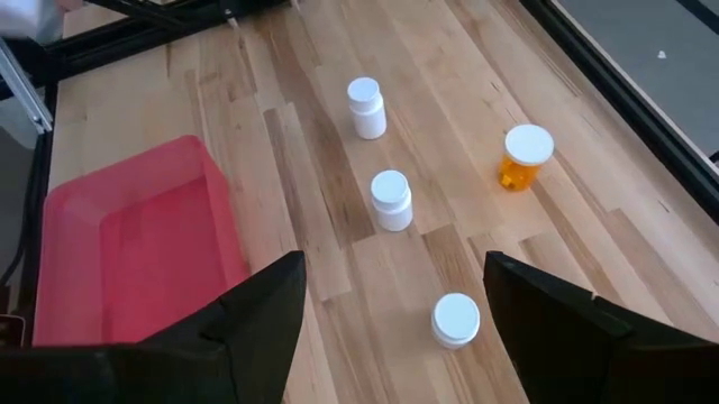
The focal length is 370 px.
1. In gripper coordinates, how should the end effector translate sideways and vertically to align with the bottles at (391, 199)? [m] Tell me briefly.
You'd move 0.012 m right and 0.062 m down.
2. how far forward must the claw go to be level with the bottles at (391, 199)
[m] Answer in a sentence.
Along where the gripper points, the separation between its tips and the bottles at (391, 199) is 0.226 m.
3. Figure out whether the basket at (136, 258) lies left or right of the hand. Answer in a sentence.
Compared with the jaws, the basket at (136, 258) is off to the left.
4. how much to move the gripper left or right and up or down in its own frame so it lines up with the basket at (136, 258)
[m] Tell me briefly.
You'd move 0.285 m left and 0.159 m down.
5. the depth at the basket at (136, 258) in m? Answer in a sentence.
The camera sees the basket at (136, 258) at a depth of 0.431 m.
